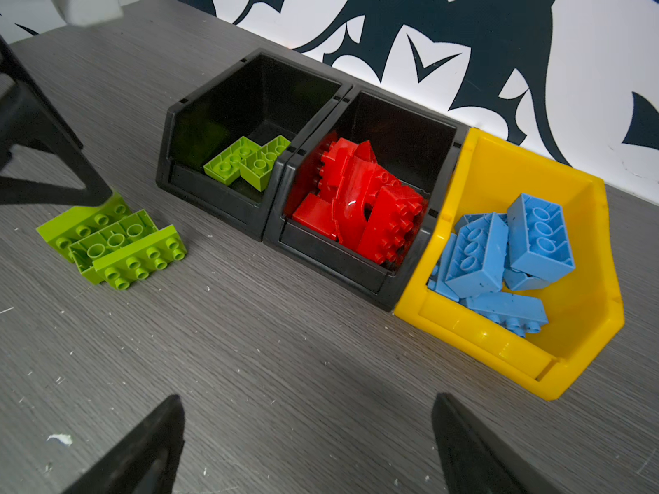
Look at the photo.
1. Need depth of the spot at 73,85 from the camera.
Around 38 cm.
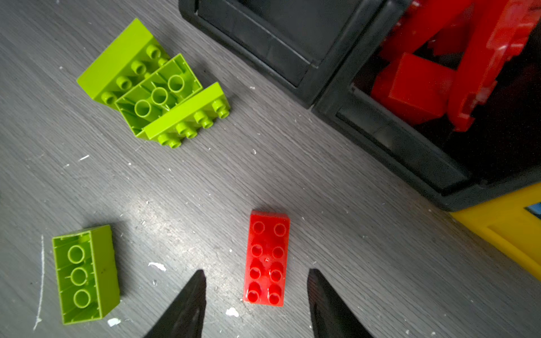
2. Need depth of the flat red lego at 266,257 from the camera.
Around 15 cm.
